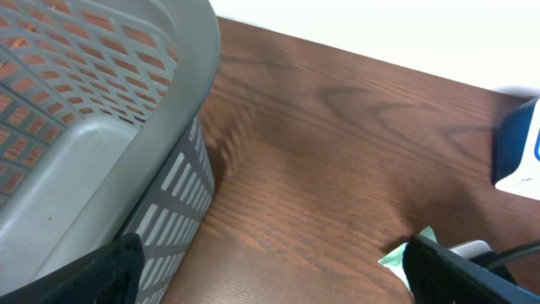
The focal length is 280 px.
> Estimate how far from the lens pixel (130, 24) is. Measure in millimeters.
Estimated at 208 millimeters.
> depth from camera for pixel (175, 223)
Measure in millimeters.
Estimated at 248 millimeters.
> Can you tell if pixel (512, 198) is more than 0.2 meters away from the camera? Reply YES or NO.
YES
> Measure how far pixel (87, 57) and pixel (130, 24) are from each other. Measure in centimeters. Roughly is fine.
~10 centimeters
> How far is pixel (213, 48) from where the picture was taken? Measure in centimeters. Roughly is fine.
Somewhere near 15 centimeters.
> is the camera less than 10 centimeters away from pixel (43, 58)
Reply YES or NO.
NO
